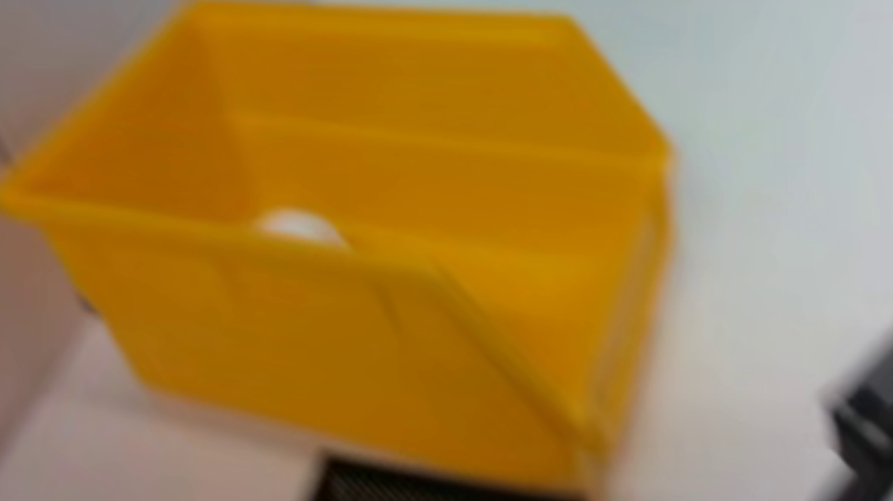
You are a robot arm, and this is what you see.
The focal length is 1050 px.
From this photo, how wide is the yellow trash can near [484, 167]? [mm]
171 mm

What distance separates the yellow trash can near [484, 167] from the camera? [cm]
45.9 cm

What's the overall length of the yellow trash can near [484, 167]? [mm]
244 mm

